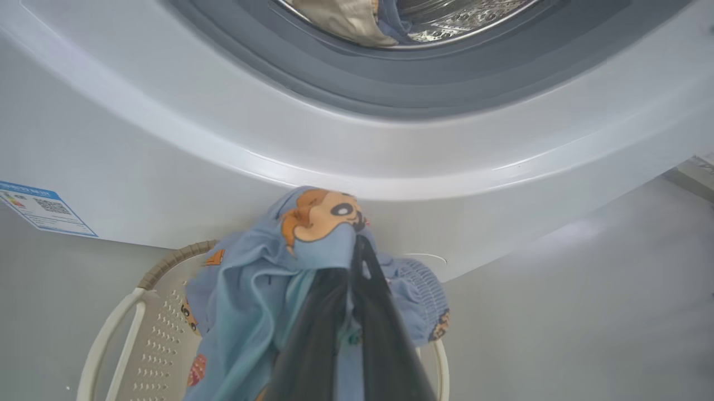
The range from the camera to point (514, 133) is 20.7 centimeters.
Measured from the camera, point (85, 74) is 14.6 centimeters away.
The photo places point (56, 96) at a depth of 14.9 centimeters.
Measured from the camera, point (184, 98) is 17.6 centimeters away.
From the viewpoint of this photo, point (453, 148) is 21.7 centimeters away.
